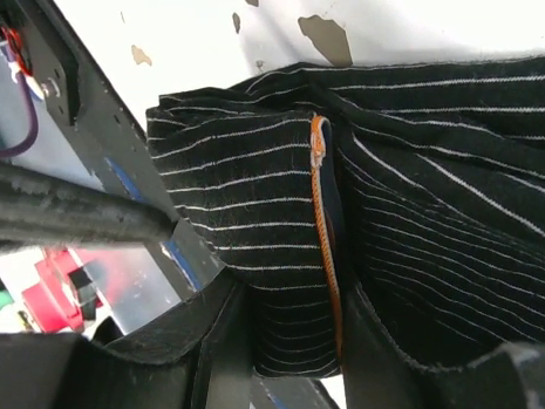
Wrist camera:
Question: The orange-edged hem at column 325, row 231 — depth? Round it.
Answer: 4 inches

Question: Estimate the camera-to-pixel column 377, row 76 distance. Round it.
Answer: 4 inches

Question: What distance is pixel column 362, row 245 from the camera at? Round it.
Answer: 4 inches

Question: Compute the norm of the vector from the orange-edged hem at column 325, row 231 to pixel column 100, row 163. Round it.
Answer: 11 inches

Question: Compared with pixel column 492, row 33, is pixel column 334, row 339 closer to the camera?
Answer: nope

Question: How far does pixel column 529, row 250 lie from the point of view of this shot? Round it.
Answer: 3 inches

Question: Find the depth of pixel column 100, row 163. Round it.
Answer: 13 inches

